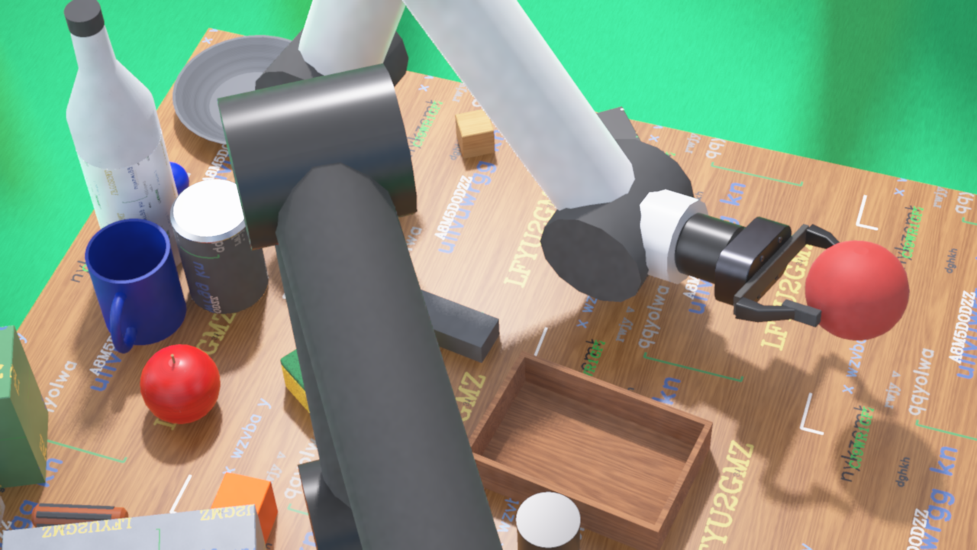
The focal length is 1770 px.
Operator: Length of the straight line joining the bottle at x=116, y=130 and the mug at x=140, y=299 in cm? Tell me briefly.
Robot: About 15 centimetres.
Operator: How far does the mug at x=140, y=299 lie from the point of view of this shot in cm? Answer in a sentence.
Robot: It's about 156 centimetres away.
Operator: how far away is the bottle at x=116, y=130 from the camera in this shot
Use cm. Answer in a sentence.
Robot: The camera is 151 centimetres from the bottle at x=116, y=130.
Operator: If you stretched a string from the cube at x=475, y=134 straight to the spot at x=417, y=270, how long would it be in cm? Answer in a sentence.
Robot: It's about 16 centimetres.
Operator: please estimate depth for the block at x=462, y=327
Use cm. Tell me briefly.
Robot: Somewhere near 158 centimetres.
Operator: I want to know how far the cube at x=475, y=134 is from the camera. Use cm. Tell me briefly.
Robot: 172 centimetres or so.
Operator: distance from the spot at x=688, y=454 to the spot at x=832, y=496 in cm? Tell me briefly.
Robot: Around 13 centimetres.
